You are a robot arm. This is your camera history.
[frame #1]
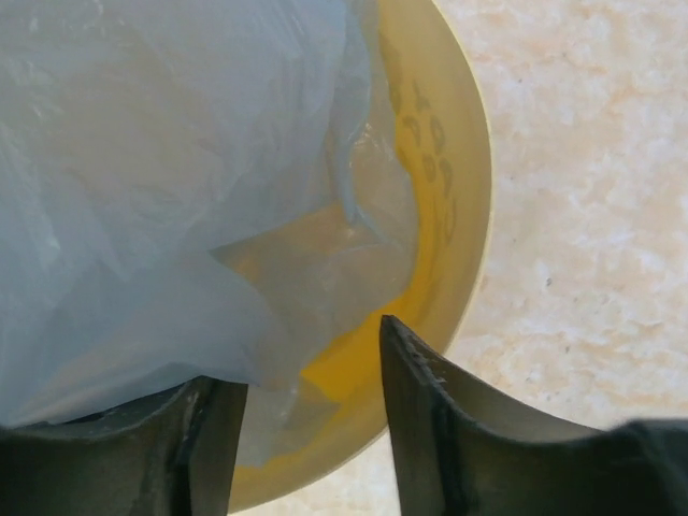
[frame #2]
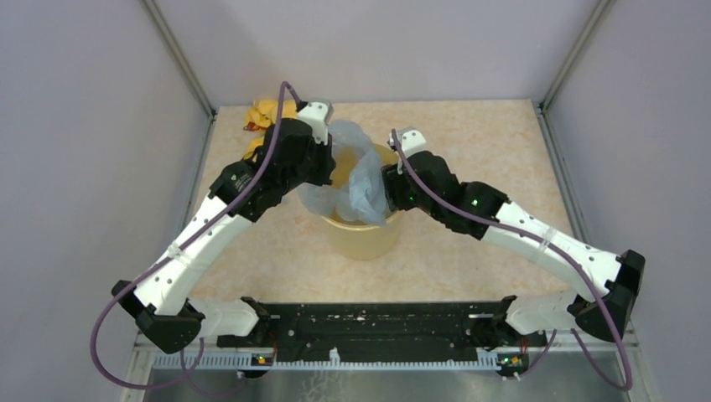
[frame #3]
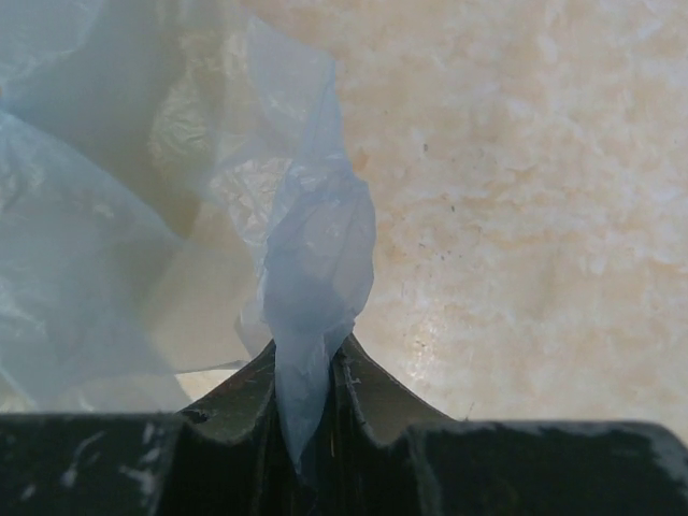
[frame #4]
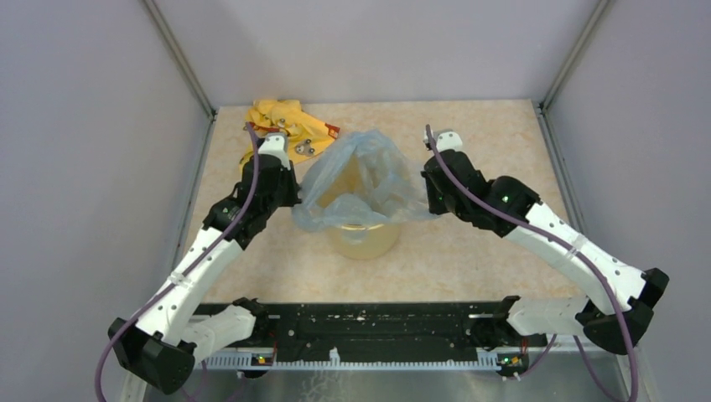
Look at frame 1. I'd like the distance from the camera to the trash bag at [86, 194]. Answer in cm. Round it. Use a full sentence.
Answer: In camera coordinates, the trash bag at [86, 194] has a depth of 13 cm.
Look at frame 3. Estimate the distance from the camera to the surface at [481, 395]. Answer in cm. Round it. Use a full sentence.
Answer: The surface at [481, 395] lies at roughly 40 cm from the camera.
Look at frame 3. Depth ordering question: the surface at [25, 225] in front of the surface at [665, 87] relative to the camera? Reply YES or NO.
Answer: YES
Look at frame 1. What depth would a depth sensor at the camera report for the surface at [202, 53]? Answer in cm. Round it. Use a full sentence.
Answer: As far as I can tell, the surface at [202, 53] is 13 cm from the camera.
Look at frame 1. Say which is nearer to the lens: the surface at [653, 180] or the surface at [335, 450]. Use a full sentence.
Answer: Of the surface at [653, 180] and the surface at [335, 450], the shallower in depth is the surface at [335, 450].
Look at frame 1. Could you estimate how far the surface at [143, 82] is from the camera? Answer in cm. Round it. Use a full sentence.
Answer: The z-distance from the camera to the surface at [143, 82] is 13 cm.
